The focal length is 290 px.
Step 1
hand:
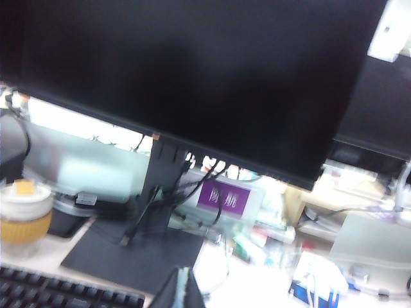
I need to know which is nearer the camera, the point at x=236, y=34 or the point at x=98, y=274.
The point at x=236, y=34.
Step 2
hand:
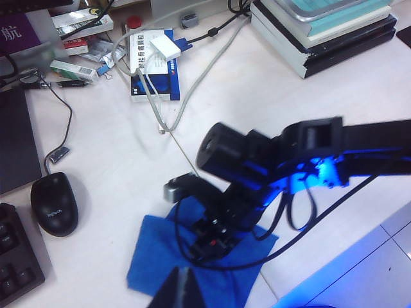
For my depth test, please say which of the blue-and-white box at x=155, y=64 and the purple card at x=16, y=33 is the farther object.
The blue-and-white box.
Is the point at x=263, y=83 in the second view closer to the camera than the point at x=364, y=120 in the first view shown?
Yes.
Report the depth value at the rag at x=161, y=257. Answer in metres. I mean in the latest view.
Around 0.438 m.
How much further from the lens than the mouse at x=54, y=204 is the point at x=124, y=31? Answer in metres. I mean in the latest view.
Around 0.234 m.
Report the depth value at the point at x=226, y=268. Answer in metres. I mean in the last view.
Around 0.437 m.
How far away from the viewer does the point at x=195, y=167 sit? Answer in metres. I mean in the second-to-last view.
Around 0.649 m.
